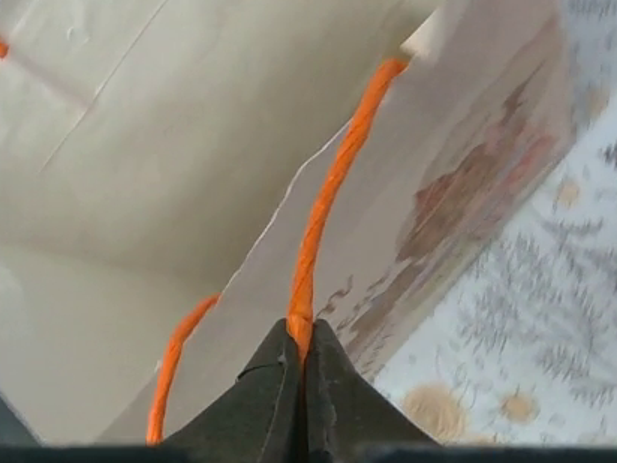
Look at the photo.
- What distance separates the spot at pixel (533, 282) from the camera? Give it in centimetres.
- about 39.2 centimetres
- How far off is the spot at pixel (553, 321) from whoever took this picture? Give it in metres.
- about 0.383 metres
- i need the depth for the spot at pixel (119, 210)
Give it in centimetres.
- about 29.2 centimetres
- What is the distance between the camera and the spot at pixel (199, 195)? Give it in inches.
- about 12.0 inches
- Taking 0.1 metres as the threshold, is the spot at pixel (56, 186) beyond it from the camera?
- yep
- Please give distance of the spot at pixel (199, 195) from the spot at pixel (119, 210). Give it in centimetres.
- about 3.7 centimetres
